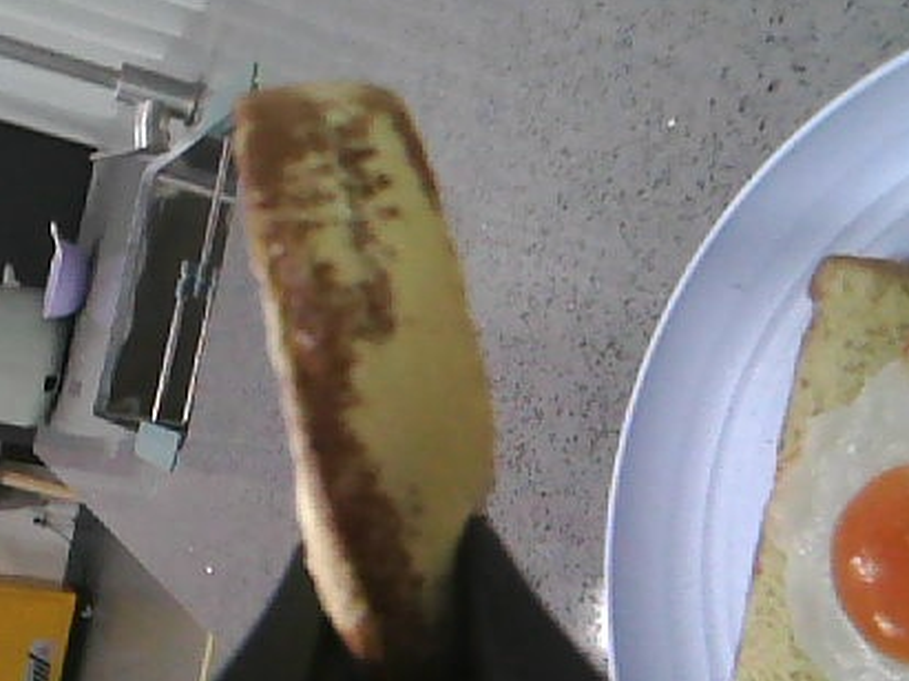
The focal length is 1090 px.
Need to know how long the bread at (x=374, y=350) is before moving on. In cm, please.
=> 5.5 centimeters
